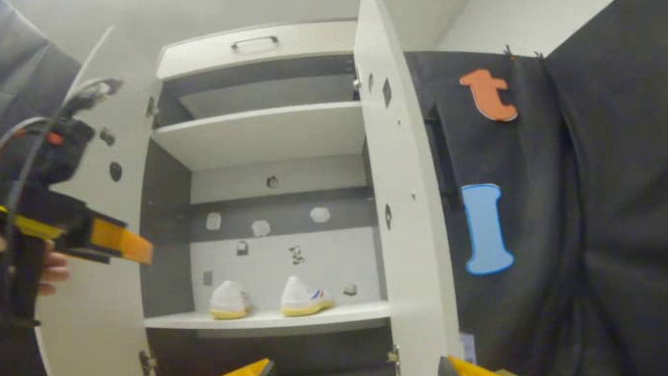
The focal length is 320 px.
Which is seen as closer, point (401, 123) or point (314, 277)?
point (401, 123)

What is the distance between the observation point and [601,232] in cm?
76.2

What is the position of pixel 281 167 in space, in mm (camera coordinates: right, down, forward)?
(-150, -67, 888)

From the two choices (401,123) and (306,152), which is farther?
(306,152)

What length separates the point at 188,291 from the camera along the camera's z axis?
29.25 inches

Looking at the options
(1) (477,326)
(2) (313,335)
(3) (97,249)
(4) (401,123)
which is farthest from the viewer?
(1) (477,326)

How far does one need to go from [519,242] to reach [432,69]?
797 millimetres

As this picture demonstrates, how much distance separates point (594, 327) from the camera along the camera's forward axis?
27.91 inches

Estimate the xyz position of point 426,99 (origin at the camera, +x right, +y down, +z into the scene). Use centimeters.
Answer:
(32.6, -37.2, 106.6)

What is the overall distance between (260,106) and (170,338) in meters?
0.734

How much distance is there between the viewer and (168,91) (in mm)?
717

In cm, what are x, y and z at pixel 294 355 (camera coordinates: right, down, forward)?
(-10.9, 48.0, 69.3)

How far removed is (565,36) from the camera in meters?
0.926

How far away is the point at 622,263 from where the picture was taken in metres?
0.652

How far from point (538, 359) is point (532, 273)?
0.362 m

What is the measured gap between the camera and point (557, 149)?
910 millimetres

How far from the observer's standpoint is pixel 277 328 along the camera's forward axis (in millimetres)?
714

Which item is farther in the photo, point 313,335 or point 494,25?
point 494,25

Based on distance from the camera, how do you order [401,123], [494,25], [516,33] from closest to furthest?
[401,123] → [516,33] → [494,25]

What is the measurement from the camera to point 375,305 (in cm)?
53.1

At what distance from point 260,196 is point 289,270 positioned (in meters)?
0.246

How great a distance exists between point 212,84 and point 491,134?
88.9 centimetres

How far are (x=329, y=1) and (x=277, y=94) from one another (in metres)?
1.475
